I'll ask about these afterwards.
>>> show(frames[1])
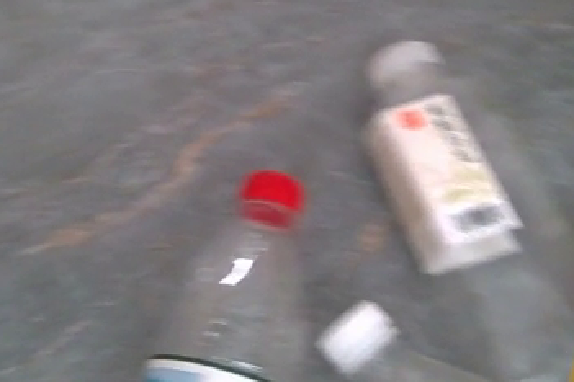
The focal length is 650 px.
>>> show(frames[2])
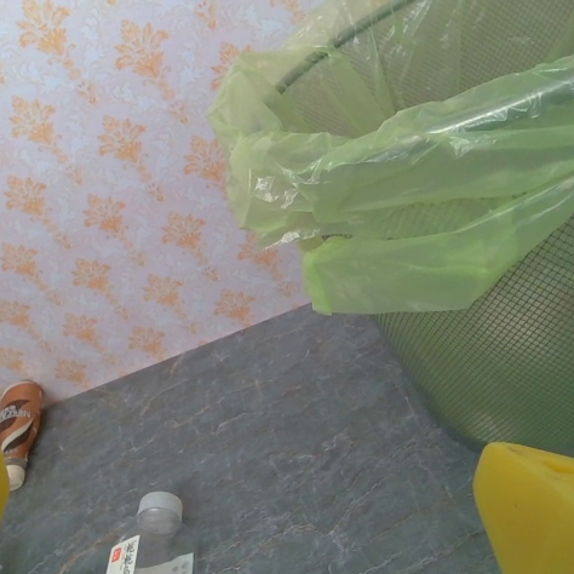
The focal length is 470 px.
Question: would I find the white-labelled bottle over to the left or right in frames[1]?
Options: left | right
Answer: right

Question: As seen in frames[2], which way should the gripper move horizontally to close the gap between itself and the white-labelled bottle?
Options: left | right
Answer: left

